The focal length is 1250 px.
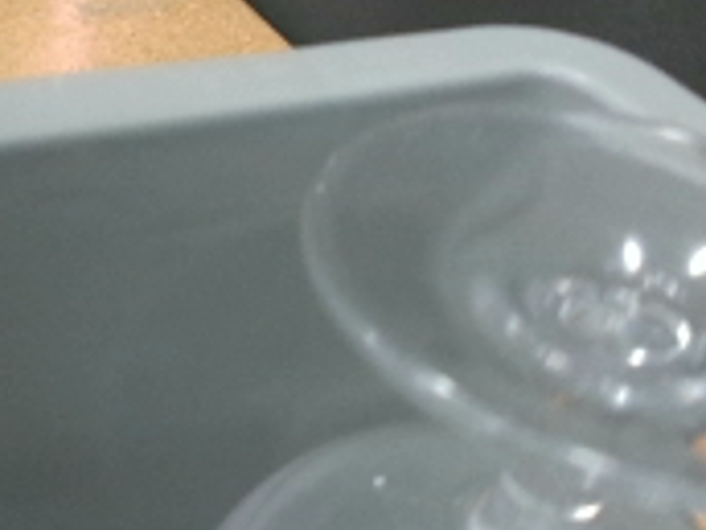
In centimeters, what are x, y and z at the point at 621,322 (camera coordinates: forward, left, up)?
(12.9, -2.7, -0.6)

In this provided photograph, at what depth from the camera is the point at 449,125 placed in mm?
147

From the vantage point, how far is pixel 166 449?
0.696 ft

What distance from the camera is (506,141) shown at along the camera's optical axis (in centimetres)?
14.9

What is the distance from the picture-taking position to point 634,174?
151 mm

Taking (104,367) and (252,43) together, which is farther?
(252,43)

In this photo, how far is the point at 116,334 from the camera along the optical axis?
0.19 metres

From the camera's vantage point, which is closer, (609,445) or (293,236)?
(609,445)

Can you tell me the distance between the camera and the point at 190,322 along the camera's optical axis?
0.657 ft

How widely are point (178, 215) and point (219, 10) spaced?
0.43m

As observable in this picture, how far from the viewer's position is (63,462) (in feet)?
0.66

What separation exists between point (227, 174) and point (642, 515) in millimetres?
77

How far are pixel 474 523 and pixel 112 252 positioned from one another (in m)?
0.07

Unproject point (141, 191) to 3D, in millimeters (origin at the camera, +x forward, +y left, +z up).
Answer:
(182, 31, 11)

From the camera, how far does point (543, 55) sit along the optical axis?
21.2cm

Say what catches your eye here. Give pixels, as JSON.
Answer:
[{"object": "clear stemmed glass", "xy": [527, 433]}]

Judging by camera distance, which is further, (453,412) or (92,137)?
(92,137)

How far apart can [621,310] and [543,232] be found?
15 mm
